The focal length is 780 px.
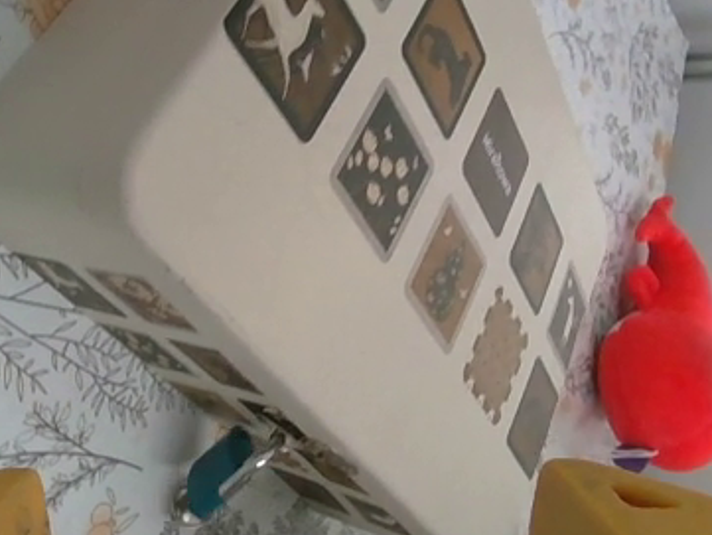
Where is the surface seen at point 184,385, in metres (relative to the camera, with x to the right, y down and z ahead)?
(-0.059, 0.040, 0.264)

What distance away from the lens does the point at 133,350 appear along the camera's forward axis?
0.256m

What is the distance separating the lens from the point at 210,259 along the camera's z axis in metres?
0.169

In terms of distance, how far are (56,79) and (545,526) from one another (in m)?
0.157

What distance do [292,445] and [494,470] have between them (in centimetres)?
8.6

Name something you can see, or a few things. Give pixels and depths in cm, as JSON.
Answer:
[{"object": "padlock", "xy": [221, 468], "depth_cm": 27.2}]

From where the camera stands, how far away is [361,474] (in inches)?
9.54

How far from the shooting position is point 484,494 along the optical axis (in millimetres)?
297

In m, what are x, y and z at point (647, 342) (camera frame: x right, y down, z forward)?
(0.219, 0.056, 0.619)

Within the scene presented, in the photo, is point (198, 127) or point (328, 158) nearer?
point (198, 127)

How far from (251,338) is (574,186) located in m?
0.202

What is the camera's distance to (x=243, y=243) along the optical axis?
0.581 feet

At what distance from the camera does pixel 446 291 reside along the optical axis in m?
0.257

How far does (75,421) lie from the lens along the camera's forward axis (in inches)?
9.61

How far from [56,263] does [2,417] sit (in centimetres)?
5.4

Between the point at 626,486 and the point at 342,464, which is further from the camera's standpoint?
the point at 342,464

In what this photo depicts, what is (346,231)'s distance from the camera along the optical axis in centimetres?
20.8
